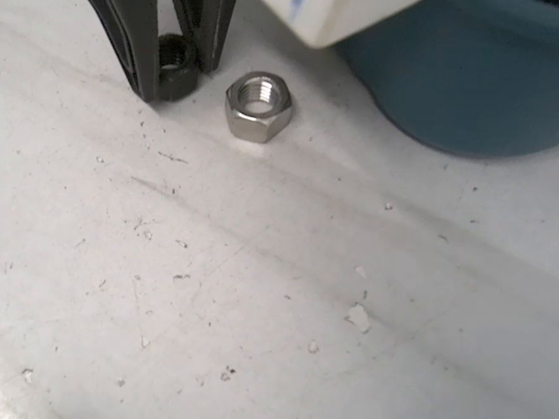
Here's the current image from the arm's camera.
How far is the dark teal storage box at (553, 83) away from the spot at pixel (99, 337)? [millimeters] approx. 154 millimetres
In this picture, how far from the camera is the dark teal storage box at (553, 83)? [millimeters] approx. 149 millimetres
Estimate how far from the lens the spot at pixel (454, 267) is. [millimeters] approx. 170 millimetres
